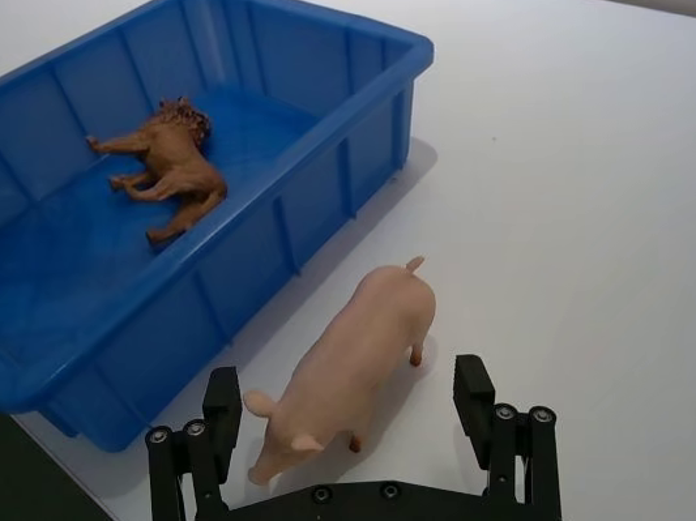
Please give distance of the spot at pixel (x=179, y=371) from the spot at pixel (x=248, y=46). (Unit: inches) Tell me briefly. Straight line: 8.7 inches.
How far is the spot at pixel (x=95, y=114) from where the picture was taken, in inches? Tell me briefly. Maybe 11.8 inches.
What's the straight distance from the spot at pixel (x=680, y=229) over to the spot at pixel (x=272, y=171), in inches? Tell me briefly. About 8.3 inches apart.
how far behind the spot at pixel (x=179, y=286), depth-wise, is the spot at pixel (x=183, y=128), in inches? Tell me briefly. Around 4.6 inches, I think.
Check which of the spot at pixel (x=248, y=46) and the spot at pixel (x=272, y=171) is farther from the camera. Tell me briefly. It would be the spot at pixel (x=248, y=46).
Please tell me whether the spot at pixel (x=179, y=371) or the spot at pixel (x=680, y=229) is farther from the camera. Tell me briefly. It's the spot at pixel (x=680, y=229).
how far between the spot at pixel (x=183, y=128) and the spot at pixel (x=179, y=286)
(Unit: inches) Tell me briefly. Somewhere around 5.9 inches.
